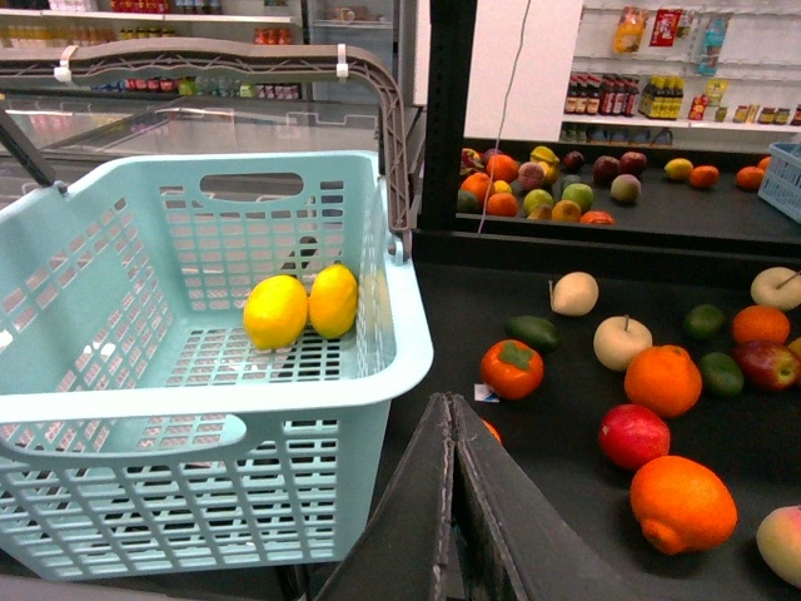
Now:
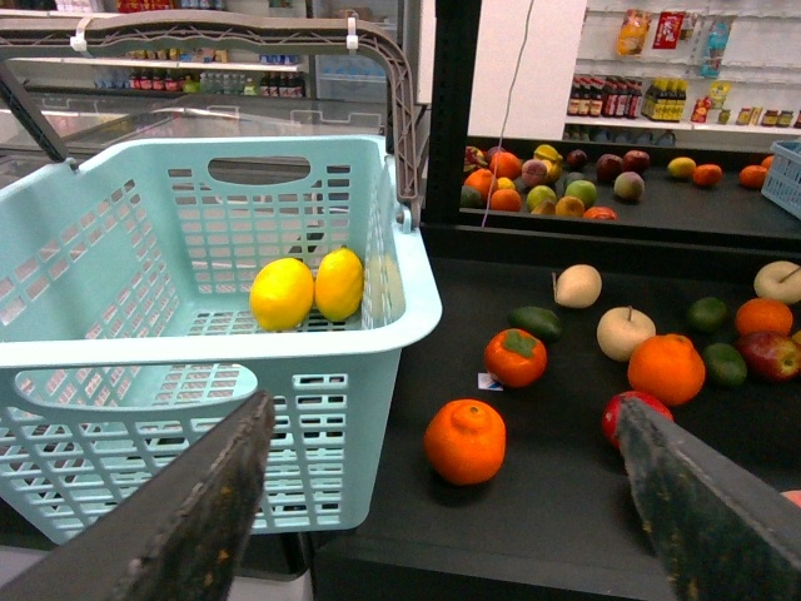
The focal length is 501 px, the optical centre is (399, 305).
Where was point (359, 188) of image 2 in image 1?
[353, 205]
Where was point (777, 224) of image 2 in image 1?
[774, 227]
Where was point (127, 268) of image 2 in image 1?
[117, 290]
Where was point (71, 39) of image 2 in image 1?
[55, 69]
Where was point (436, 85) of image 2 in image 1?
[431, 91]
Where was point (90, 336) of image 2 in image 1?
[80, 363]
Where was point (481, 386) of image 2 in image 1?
[477, 397]
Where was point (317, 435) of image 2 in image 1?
[309, 475]
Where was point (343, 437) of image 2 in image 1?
[335, 478]
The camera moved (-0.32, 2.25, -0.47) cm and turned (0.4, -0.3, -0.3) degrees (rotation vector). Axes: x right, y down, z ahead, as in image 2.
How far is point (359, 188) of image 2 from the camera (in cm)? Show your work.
In image 1: (353, 205)
Lens distortion: small
Without the rotation = (353, 205) rotated by (-0.4, 0.3, 0.3) degrees = (356, 208)
Shift in y = 208 - 188 = 20 px
Pixels from centre = 208 - 305 = -97 px
Depth = (focal length · move down - pixels from centre · move ahead) / shift = (501 · 2.25 - (-97) · (-0.47)) / 20 = (1127.25 - 45.59) / 20 = 1081.66 / 20 = 54.1 cm
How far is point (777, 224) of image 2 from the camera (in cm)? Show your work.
In image 1: (774, 227)
Lens distortion: small
Without the rotation = (774, 227) rotated by (-0.4, 0.3, 0.3) degrees = (778, 232)
Shift in y = 232 - 224 = 8 px, too small to triangulate
Estimated depth ≈ 130.7 cm
